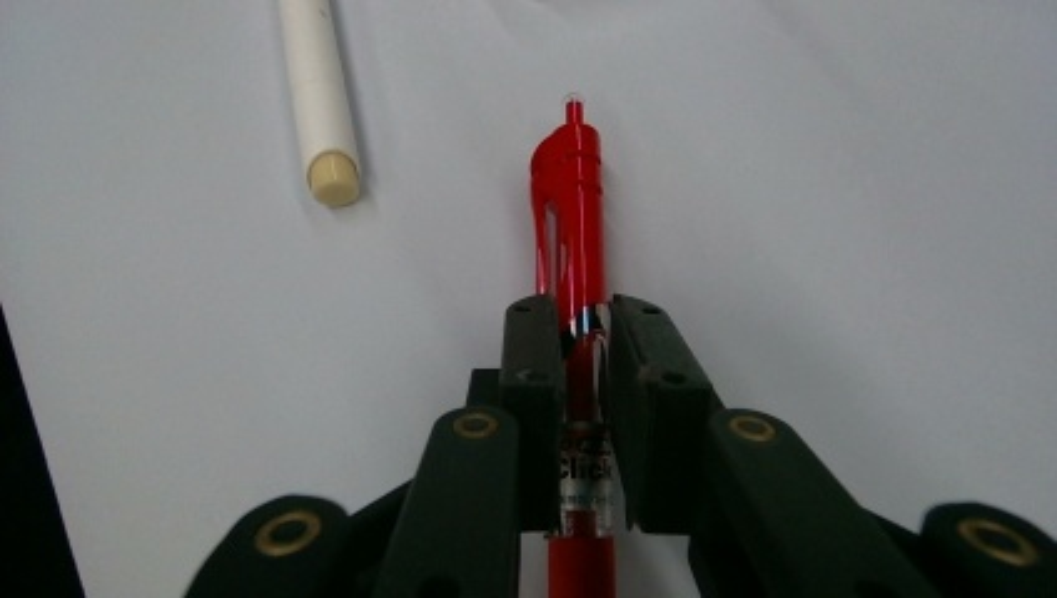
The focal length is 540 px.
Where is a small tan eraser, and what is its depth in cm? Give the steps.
Position in the image: (332, 170)
Endpoints: (332, 153), (332, 205)
Size in pixels = 205 - 153 = 52 px
Actual size ~ 1.2 cm
Distance = focal length * actual size / size in pixels = 540 * 1.2 / 52 = 12.5 cm
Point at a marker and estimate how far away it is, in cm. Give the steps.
Position in the image: (312, 75)
Endpoints: (296, 106), (345, 97)
Size in pixels = sqrt((345 - 296)**2 + (106 - 97)**2) = 50 px
Actual size ~ 1.2 cm
Distance = focal length * actual size / size in pixels = 540 * 1.2 / 50 = 13.0 cm
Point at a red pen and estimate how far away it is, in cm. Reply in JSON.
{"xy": [567, 158], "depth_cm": 10.1}
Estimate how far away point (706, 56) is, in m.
0.148
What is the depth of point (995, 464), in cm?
11.2
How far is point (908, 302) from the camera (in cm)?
12.4
